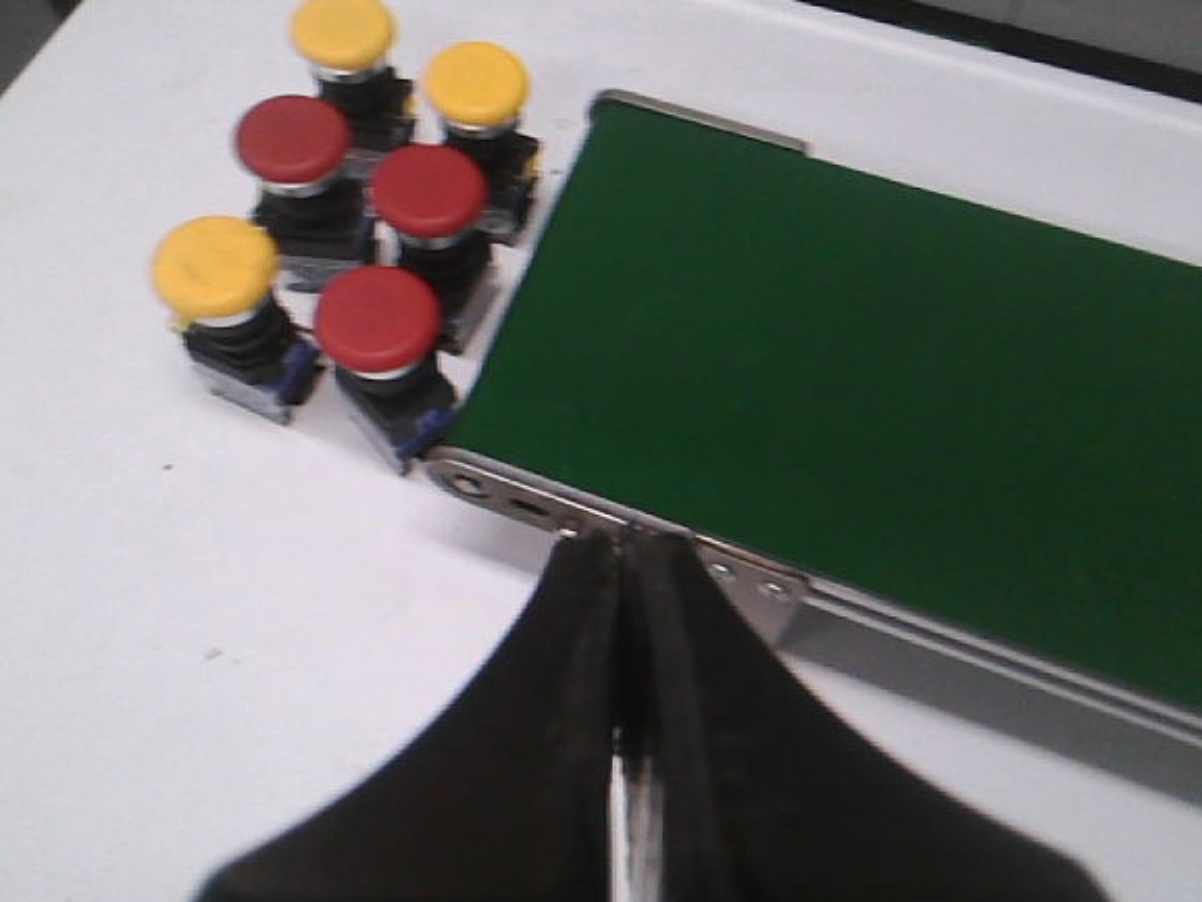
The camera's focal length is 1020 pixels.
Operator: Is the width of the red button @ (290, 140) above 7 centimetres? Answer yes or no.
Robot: No
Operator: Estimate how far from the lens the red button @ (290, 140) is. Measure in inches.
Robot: 13.5 inches
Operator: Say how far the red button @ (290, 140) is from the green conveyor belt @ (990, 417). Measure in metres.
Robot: 0.244 metres
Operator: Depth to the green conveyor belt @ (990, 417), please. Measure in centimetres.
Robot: 31.9 centimetres
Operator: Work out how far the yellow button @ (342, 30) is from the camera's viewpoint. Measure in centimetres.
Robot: 36.9 centimetres
